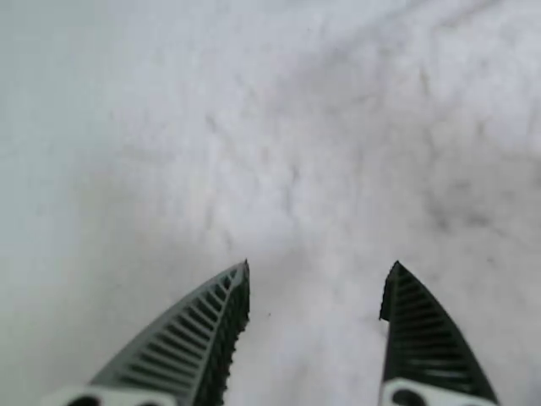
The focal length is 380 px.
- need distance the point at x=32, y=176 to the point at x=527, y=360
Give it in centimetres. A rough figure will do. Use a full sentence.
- As the crow flies, the point at x=32, y=176 to the point at x=527, y=360 is 26cm.
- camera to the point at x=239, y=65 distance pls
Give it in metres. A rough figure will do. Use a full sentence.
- From the lens, the point at x=239, y=65 is about 0.21m away.
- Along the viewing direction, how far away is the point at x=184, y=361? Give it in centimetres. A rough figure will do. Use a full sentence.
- The camera is separated from the point at x=184, y=361 by 8cm.
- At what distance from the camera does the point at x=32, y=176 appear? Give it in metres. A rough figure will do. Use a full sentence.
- The point at x=32, y=176 sits 0.22m from the camera.
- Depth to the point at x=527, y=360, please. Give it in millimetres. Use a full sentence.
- The point at x=527, y=360 appears at a camera distance of 147mm.
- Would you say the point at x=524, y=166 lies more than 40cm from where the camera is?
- No.
